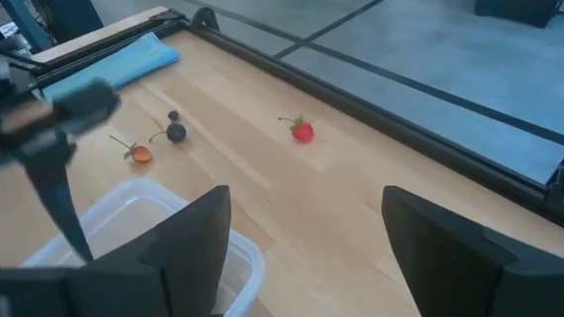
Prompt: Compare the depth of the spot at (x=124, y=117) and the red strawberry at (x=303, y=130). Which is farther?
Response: spot at (x=124, y=117)

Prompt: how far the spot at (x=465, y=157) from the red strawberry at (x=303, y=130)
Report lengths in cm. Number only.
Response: 19.2

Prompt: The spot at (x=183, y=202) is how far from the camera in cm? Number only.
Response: 29.5

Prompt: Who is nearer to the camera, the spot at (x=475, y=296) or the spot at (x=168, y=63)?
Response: spot at (x=475, y=296)

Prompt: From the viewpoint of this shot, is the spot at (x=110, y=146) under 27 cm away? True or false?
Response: False.

